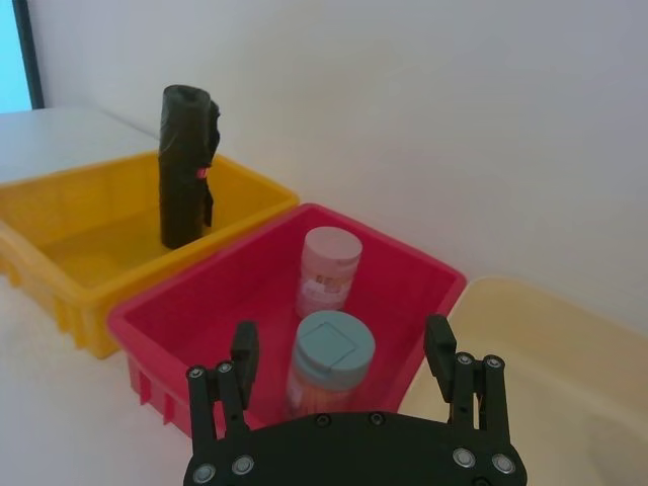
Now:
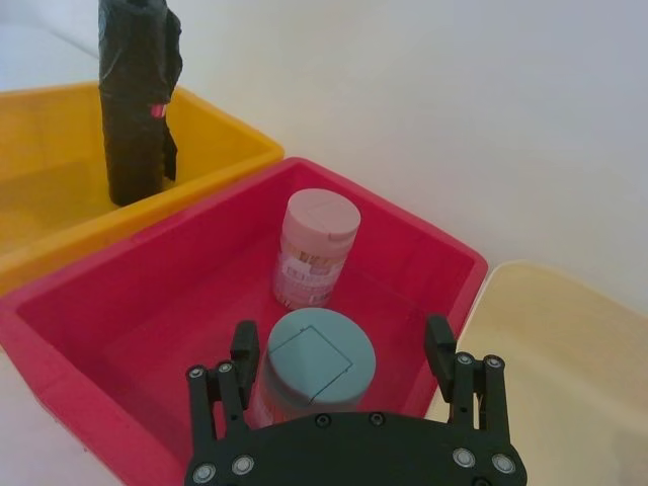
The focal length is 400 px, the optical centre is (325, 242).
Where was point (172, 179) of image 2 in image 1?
[209, 226]
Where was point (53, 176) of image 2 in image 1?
[117, 228]
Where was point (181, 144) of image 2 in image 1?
[217, 197]
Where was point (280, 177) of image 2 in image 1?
[298, 219]
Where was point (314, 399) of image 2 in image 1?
[330, 369]
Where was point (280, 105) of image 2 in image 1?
[294, 161]
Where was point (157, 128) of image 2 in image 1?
[200, 186]
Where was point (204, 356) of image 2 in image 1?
hidden
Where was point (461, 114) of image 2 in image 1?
[441, 161]
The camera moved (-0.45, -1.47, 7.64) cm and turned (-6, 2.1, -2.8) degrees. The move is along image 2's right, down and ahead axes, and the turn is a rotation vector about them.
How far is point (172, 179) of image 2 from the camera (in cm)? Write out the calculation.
Same point in image 1: (209, 226)
Lens distortion: small
With the camera's turn undone = (209, 226) rotated by (6, -2.1, 2.8) degrees = (194, 177)
Shift in x = 194 - 172 = 22 px
Pixels from centre = 194 - 325 = -131 px
Depth = (focal length * move right - pixels from centre * move ahead) / shift = (400 * (-0.45) - (-131) * 7.64) / 22 = (-180 - (-1000.84)) / 22 = 820.84 / 22 = 37.3 cm
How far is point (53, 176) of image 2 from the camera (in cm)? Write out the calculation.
Same point in image 1: (117, 228)
Lens distortion: small
With the camera's turn undone = (117, 228) rotated by (6, -2.1, 2.8) degrees = (98, 174)
Shift in x = 98 - 53 = 45 px
Pixels from centre = 98 - 325 = -227 px
Depth = (focal length * move right - pixels from centre * move ahead) / shift = (400 * (-0.45) - (-227) * 7.64) / 45 = (-180 - (-1734.28)) / 45 = 1554.28 / 45 = 34.5 cm
